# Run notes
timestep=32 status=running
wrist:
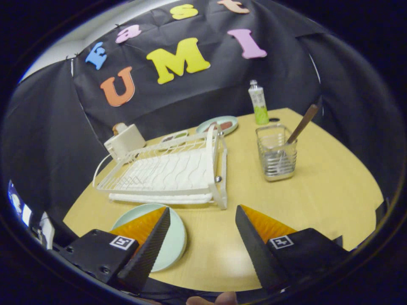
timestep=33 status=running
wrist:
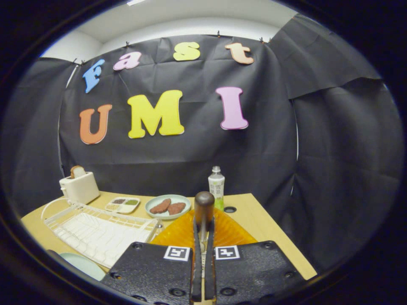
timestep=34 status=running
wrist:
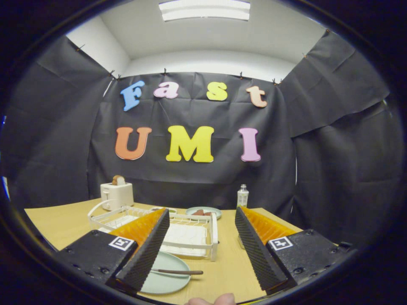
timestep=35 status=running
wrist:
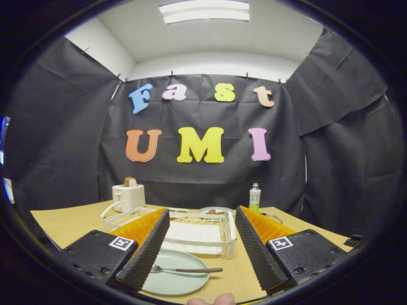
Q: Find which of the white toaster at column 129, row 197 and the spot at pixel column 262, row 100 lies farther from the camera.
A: The spot at pixel column 262, row 100
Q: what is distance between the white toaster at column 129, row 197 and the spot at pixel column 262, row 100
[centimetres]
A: 137.5 centimetres
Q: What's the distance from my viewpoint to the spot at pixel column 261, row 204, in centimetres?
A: 93.8 centimetres
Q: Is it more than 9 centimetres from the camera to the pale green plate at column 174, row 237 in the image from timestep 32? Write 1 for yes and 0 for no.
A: 1
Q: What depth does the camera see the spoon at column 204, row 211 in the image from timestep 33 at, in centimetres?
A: 9.8 centimetres
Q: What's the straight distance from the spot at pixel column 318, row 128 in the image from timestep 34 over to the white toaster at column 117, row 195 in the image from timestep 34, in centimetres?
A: 136.9 centimetres
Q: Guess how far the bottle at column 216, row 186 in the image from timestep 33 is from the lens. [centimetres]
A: 48.2 centimetres
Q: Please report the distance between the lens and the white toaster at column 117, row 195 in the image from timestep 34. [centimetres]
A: 55.7 centimetres
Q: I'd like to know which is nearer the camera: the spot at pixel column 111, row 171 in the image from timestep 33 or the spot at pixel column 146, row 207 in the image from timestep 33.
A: The spot at pixel column 146, row 207 in the image from timestep 33
